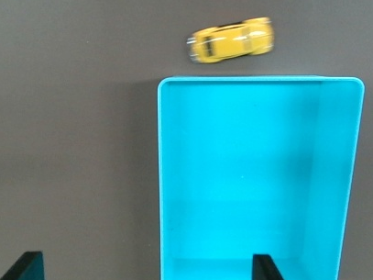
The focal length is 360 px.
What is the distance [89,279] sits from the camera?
0.59m

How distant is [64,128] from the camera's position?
519 millimetres

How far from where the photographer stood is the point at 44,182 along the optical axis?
1.779 ft

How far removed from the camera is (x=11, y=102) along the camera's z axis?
0.51 meters

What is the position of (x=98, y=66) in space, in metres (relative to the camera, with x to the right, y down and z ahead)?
(-0.125, -0.104, 0.496)

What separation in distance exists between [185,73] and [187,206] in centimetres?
20.5

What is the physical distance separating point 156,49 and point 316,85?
0.767 feet

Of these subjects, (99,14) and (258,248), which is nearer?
(99,14)

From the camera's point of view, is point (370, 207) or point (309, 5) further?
point (370, 207)

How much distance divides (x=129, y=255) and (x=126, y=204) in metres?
0.09

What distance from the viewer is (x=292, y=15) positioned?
486 mm

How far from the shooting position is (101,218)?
1.843 feet

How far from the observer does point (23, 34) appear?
48.1cm

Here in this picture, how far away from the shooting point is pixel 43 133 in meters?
0.52

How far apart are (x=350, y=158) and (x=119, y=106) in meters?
0.32

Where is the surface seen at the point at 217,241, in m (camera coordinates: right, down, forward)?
(0.050, 0.164, 0.578)
